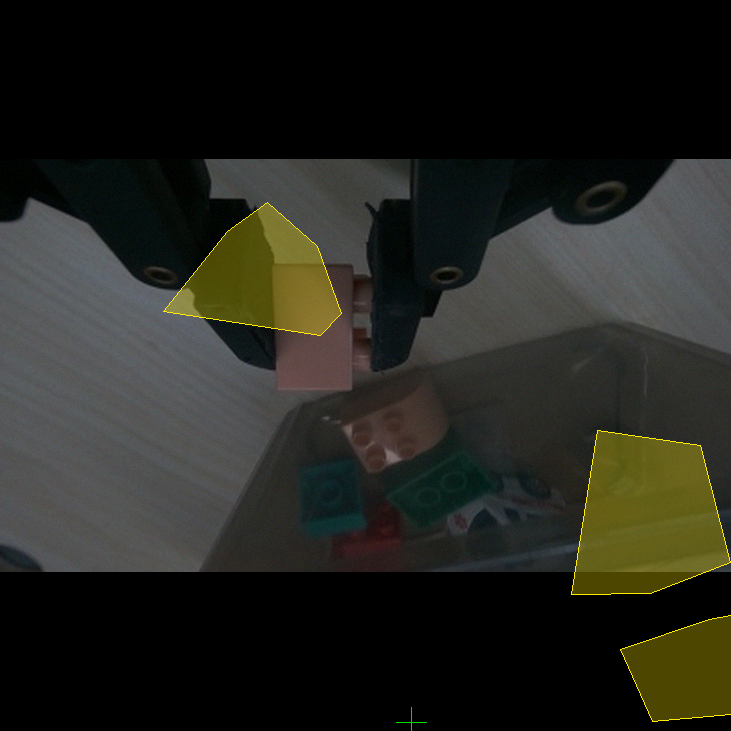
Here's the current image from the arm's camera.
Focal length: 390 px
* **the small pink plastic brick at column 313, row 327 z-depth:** 0.097 m
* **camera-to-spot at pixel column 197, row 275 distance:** 0.071 m
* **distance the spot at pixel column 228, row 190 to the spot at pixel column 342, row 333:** 0.110 m
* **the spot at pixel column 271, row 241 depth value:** 0.175 m
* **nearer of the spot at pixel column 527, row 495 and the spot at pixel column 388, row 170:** the spot at pixel column 527, row 495
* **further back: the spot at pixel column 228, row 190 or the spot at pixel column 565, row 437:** the spot at pixel column 228, row 190
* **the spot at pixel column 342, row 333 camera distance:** 0.097 m
